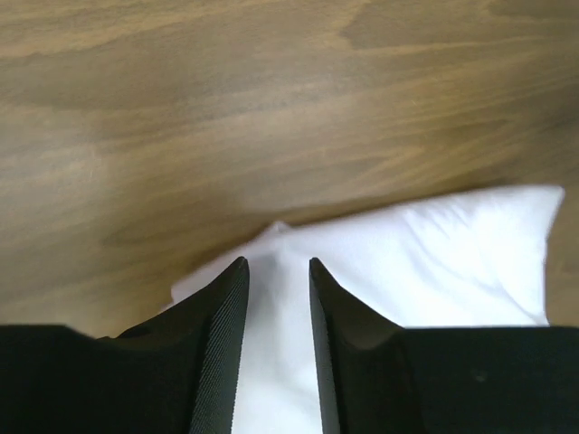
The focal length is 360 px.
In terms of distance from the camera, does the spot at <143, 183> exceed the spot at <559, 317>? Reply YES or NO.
NO

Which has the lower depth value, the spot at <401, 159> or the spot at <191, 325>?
spot at <191, 325>

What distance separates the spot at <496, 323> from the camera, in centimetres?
22.6

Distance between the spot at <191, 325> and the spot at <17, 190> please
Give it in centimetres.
11.7

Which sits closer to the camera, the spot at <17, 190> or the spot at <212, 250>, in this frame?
spot at <17, 190>

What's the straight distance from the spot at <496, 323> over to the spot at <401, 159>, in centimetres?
12.3

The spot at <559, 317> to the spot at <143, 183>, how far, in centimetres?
36.3

